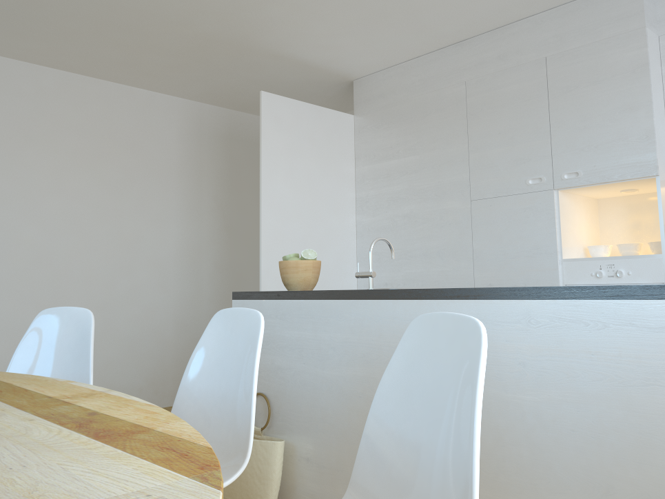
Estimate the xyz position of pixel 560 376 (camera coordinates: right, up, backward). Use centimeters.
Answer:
(67, -37, -182)

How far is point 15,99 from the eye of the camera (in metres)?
4.48

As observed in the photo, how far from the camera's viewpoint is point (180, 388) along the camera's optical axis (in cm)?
189

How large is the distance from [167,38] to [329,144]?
1451mm

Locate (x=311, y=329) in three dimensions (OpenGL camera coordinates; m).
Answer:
(-0.09, -0.34, -2.63)

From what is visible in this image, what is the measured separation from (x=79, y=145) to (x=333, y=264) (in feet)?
7.29

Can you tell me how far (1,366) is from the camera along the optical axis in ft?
14.3

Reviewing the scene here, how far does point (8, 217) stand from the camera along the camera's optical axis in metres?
4.42

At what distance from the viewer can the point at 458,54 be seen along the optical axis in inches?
169

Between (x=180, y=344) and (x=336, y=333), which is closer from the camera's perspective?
(x=336, y=333)

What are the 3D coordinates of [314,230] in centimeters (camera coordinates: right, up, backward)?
(-14, 15, -465)

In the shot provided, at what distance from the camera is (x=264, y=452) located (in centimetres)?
262

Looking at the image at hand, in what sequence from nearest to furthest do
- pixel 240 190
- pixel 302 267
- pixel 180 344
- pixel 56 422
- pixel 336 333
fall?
pixel 56 422
pixel 336 333
pixel 302 267
pixel 180 344
pixel 240 190

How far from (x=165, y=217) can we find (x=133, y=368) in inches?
50.4

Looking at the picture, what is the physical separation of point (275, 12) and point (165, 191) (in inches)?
83.6

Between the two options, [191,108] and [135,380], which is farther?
[191,108]

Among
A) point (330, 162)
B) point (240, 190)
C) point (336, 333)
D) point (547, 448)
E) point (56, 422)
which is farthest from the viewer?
point (240, 190)

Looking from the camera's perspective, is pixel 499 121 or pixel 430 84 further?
pixel 430 84

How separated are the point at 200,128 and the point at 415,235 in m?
2.34

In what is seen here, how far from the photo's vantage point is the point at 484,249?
4.09 metres

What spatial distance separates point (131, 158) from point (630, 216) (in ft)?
12.6

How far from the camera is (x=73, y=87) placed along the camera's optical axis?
4.79 meters

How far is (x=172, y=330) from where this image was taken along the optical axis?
5285mm
